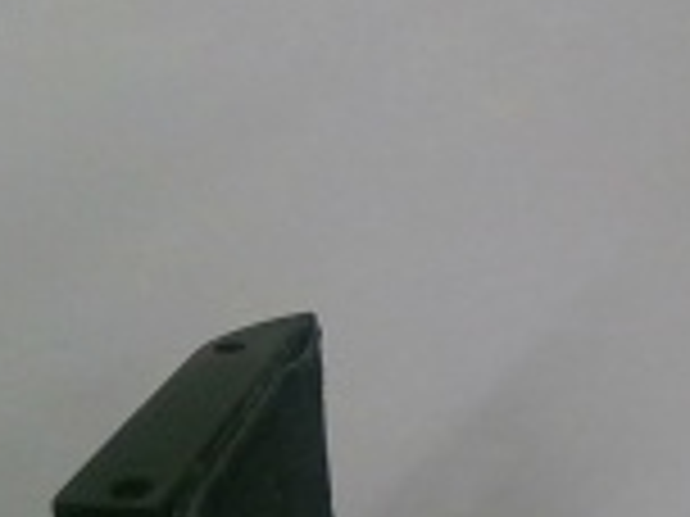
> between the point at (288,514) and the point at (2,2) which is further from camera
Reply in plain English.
I think the point at (2,2).
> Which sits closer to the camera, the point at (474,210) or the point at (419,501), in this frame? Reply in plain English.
Looks like the point at (419,501).
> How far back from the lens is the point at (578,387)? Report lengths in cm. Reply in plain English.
Roughly 17.2 cm.
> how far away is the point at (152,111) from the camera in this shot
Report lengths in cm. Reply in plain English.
The point at (152,111) sits about 20.3 cm away.
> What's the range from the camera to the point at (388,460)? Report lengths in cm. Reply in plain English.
I'd estimate 16.2 cm.
